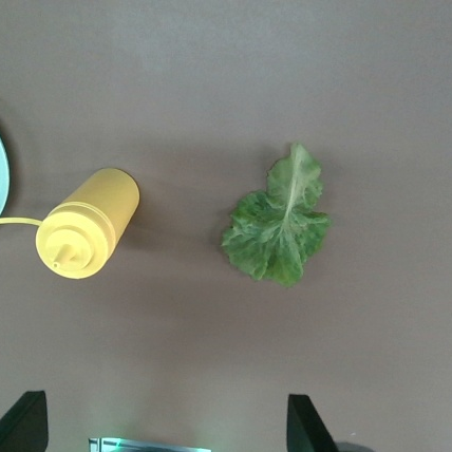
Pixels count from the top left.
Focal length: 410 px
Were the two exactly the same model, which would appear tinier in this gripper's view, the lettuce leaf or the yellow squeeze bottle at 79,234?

the lettuce leaf

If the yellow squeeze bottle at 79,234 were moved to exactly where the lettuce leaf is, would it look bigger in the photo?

no

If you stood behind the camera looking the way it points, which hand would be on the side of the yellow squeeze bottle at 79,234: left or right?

left

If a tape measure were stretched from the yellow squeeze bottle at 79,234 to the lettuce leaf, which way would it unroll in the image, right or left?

right

